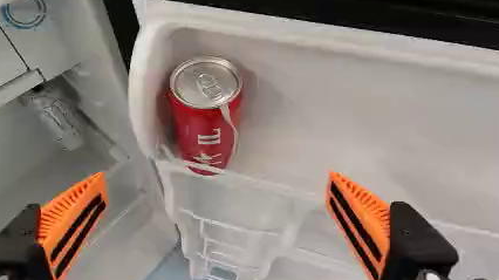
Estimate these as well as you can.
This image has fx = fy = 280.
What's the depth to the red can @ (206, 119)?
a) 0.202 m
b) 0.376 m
a
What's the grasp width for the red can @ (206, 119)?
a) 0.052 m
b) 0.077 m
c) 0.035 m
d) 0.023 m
a
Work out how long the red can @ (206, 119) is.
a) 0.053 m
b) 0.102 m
b
